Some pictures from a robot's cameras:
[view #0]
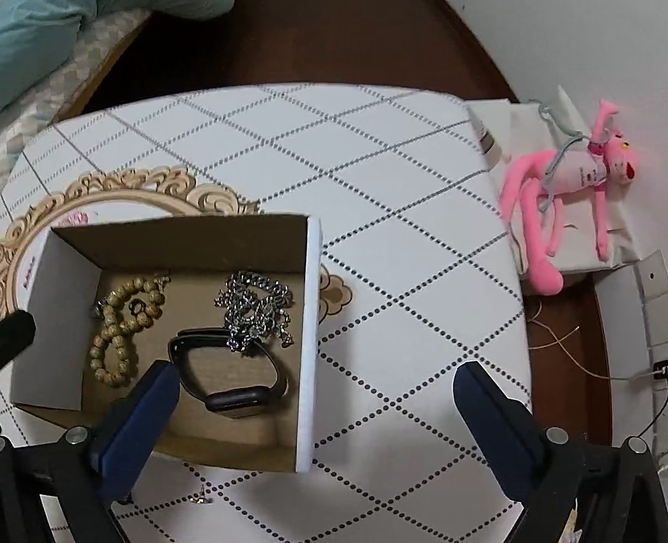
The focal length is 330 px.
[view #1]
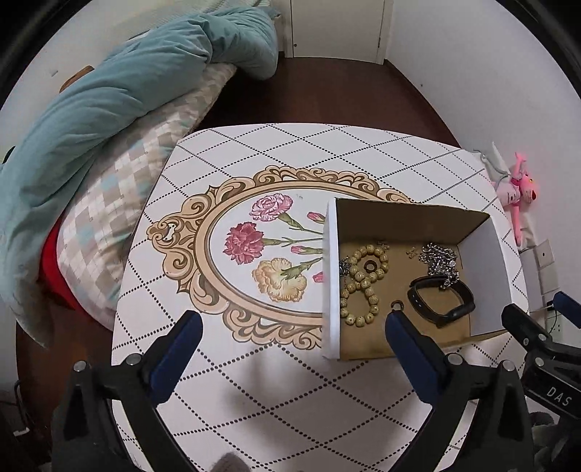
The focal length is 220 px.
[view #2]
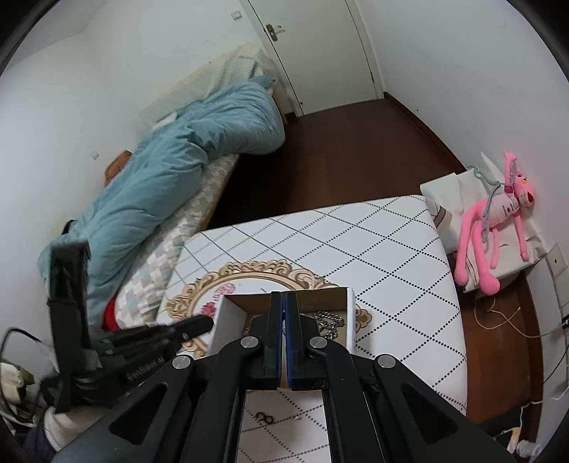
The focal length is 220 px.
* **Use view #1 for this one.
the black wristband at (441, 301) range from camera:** 196 mm
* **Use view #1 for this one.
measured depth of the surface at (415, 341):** 79 mm
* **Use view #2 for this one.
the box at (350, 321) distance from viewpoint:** 213 mm
